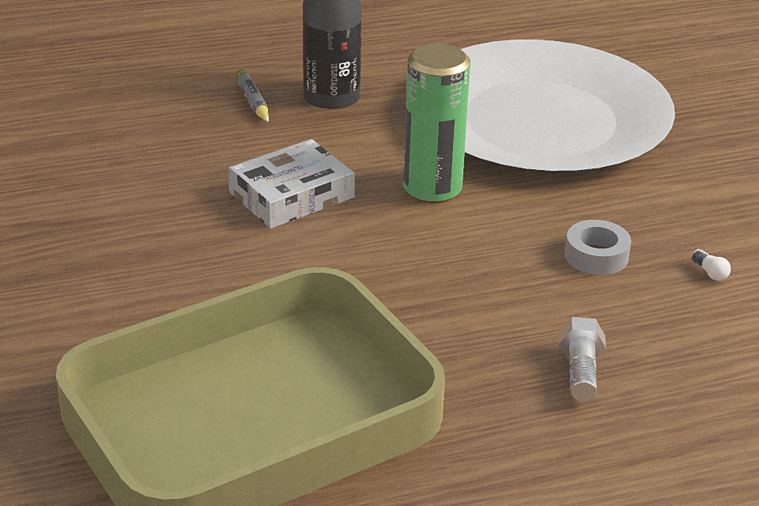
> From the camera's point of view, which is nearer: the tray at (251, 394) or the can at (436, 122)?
The tray is closest.
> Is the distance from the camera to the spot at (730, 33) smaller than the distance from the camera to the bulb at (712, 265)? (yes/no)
no
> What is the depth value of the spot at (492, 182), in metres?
1.3 meters from the camera.
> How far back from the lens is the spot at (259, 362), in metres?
Depth: 1.1 meters.
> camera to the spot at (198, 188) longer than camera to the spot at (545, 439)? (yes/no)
yes
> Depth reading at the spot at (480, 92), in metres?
I'd say 1.5 meters.
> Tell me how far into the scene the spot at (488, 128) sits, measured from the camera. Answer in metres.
It's roughly 1.4 meters from the lens.
